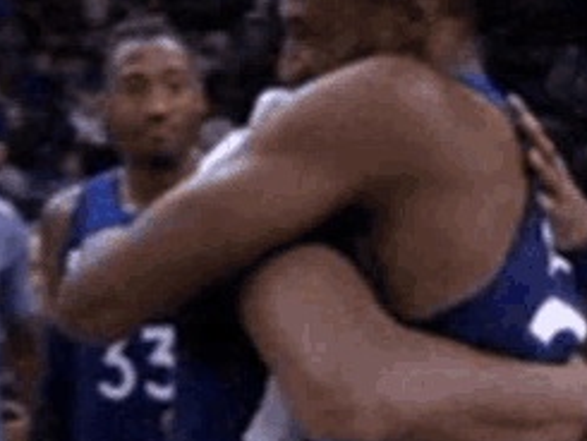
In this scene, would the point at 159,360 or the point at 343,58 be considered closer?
the point at 343,58

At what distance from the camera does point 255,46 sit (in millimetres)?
3411

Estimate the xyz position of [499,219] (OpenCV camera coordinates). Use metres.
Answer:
(0.23, 0.00, 2.49)

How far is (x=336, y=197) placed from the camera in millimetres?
2390

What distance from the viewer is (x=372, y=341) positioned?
7.82 ft

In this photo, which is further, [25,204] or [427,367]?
[25,204]

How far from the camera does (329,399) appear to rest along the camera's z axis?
2.36 metres

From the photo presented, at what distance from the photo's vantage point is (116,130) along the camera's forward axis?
4.48 m

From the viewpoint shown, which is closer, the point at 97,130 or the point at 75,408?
the point at 75,408

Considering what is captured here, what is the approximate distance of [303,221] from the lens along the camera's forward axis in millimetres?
2386

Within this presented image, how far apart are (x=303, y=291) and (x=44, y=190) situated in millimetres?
15136

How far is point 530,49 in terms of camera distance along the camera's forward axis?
28.3 metres

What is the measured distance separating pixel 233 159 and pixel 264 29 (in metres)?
0.62

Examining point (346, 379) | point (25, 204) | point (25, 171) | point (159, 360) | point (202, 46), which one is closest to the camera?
point (346, 379)

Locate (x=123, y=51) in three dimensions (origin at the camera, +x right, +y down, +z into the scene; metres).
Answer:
(-0.34, -0.34, 4.52)

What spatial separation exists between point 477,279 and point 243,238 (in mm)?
268

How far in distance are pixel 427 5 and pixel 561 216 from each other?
1.15 feet

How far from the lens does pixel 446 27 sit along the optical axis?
100.0 inches

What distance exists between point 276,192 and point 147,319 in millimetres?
218

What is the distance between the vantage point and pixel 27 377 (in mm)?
5062

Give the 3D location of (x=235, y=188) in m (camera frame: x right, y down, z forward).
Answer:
(-0.06, -0.03, 2.39)

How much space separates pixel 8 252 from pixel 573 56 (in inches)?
879

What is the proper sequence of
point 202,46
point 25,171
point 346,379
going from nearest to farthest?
point 346,379, point 25,171, point 202,46
